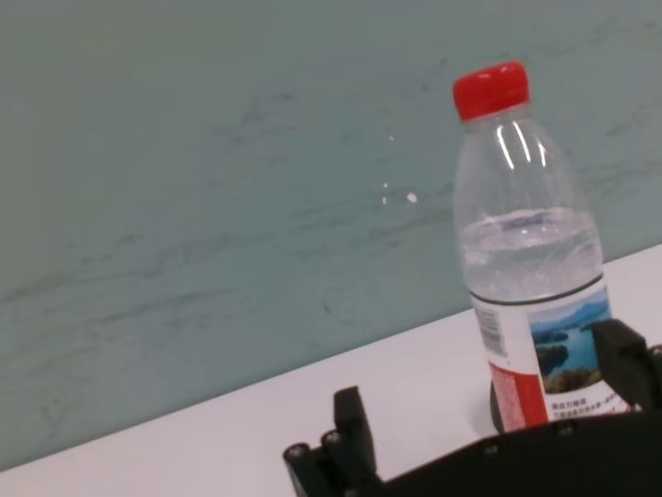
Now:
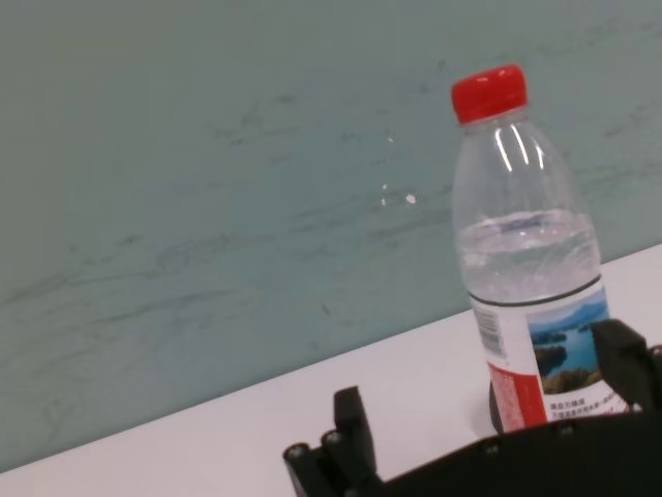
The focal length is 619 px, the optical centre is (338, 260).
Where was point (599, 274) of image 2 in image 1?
[601, 273]
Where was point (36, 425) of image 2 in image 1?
[35, 423]
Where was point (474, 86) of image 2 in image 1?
[476, 82]
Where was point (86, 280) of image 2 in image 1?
[85, 278]
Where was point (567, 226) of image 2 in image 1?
[569, 224]
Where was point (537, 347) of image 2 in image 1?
[538, 346]
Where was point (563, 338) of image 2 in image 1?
[564, 337]
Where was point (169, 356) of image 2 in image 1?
[168, 355]
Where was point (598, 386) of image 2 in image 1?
[599, 386]
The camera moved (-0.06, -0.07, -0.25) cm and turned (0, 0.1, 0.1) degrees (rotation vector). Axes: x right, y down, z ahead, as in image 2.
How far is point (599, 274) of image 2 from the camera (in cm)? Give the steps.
In image 1: (601, 273)
Lens distortion: small
With the camera's turn undone = (601, 273) rotated by (0, -0.1, -0.1) degrees = (600, 273)
Shift in x = 600 - 599 = 1 px, too small to triangulate
Depth by eye ≈ 28.7 cm
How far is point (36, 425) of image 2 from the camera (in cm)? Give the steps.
In image 1: (35, 423)
Lens distortion: small
With the camera's turn undone = (35, 423) rotated by (0, -0.1, -0.1) degrees = (34, 424)
Shift in x = 34 - 36 = -2 px, too small to triangulate
Depth by eye ≈ 54.9 cm
